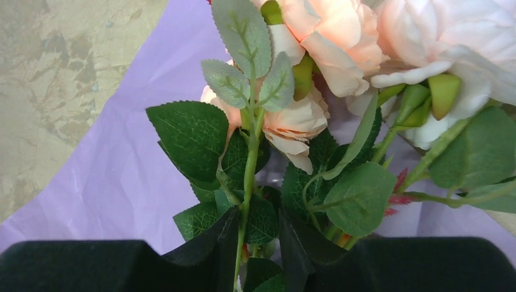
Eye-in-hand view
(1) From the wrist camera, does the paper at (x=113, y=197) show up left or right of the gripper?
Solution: Left
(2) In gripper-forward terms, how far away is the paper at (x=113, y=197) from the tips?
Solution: ~5.0 centimetres
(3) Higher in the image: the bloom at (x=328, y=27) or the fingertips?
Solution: The bloom at (x=328, y=27)
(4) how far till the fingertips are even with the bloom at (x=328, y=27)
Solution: ~2.2 centimetres
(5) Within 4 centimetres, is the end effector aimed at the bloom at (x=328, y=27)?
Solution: No
